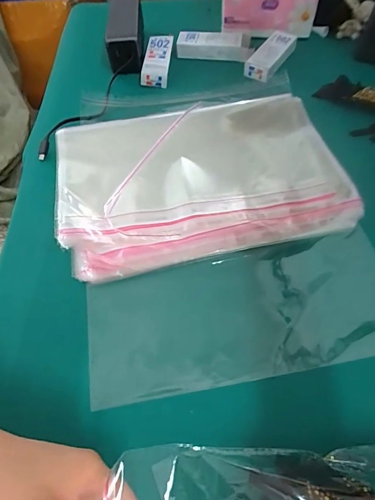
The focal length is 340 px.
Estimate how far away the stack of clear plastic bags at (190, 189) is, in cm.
39.9
